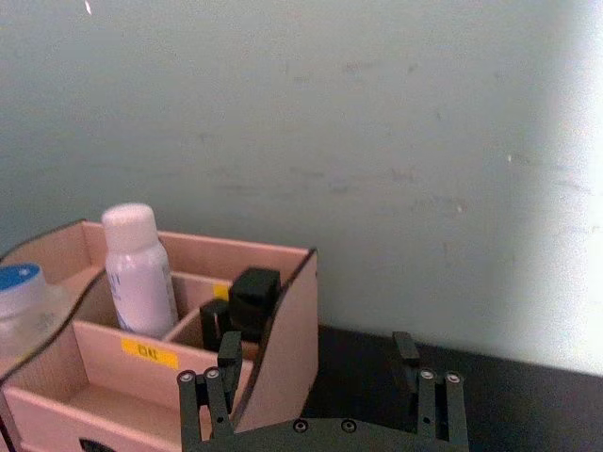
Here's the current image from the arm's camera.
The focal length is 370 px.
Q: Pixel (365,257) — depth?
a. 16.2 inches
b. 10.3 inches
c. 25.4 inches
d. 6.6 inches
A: a.
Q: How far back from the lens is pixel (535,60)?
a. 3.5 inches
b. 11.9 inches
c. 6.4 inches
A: b.
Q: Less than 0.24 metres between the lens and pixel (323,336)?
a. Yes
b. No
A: b.
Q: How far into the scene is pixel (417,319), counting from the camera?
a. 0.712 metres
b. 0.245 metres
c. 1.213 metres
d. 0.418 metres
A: d.
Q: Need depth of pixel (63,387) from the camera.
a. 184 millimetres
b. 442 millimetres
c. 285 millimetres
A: c.
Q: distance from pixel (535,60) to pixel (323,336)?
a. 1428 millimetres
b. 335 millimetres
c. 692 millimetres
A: b.
